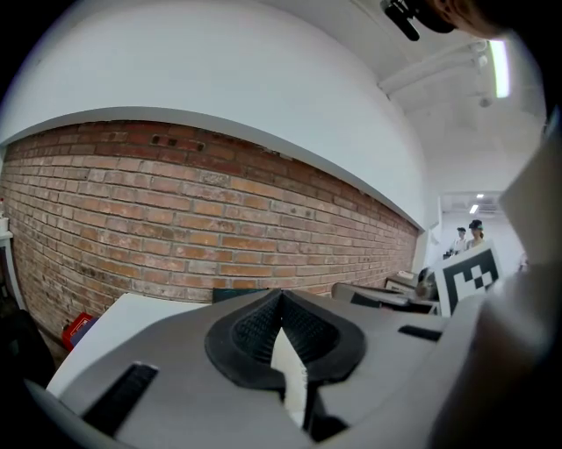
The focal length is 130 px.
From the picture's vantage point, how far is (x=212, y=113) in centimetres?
31.6

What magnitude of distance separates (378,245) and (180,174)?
56.19 inches

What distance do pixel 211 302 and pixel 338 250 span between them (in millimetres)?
735

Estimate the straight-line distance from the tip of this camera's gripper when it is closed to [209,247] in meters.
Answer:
0.466

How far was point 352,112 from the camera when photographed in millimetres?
575

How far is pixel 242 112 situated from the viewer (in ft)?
1.155

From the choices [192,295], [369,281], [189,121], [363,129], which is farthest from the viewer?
[369,281]

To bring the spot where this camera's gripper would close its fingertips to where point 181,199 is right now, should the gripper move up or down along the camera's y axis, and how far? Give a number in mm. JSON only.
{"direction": "up", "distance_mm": 147}

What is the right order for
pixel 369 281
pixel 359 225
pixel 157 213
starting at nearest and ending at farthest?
pixel 157 213 → pixel 359 225 → pixel 369 281

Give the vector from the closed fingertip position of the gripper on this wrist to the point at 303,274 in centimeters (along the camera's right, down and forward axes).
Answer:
(10.7, 20.8, 55.6)

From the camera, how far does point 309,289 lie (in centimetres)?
69.1

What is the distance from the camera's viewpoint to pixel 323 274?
72.9cm

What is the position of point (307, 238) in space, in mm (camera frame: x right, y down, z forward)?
(134, 70, 665)

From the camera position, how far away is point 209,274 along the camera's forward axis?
0.477 metres

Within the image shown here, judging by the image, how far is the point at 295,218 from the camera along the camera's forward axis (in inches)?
24.74

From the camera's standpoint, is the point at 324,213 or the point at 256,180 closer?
the point at 256,180

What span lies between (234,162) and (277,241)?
15.29 inches

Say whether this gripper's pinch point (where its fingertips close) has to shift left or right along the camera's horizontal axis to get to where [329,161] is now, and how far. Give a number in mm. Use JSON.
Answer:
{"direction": "right", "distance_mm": 199}

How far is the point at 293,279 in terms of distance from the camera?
64.2cm

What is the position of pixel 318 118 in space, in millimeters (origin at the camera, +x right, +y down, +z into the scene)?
(160, -461, 475)

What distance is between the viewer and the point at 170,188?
1.317 ft

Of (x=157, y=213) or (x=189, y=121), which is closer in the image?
(x=189, y=121)

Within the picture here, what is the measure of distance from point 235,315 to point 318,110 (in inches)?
28.29

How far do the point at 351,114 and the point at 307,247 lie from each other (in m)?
0.800

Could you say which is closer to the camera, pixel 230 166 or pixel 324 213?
pixel 230 166

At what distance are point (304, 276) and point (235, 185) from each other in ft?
1.823

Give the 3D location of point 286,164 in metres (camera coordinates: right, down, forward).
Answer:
(0.025, -0.284, 0.592)
